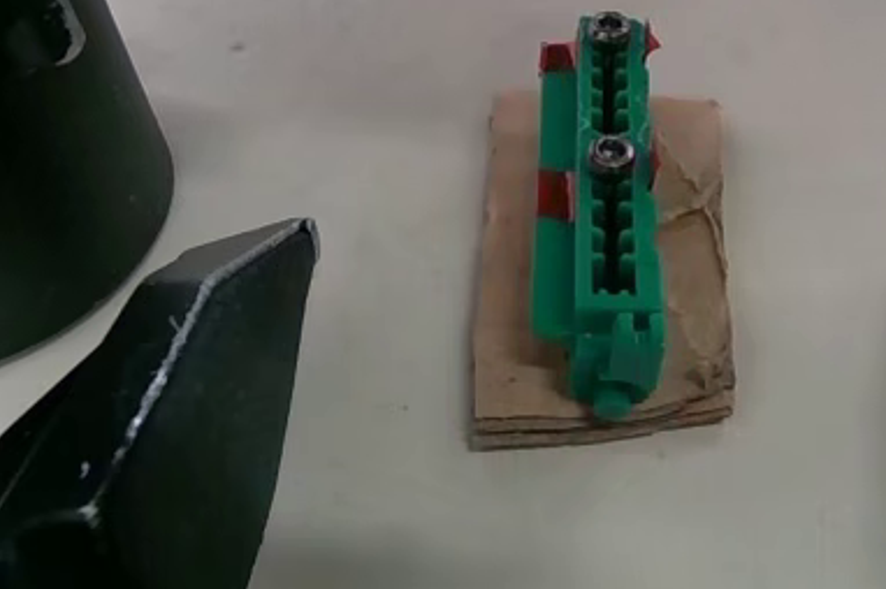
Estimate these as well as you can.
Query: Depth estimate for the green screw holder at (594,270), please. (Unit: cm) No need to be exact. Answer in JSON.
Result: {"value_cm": 9}
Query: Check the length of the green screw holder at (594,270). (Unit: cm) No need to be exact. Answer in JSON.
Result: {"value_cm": 4}
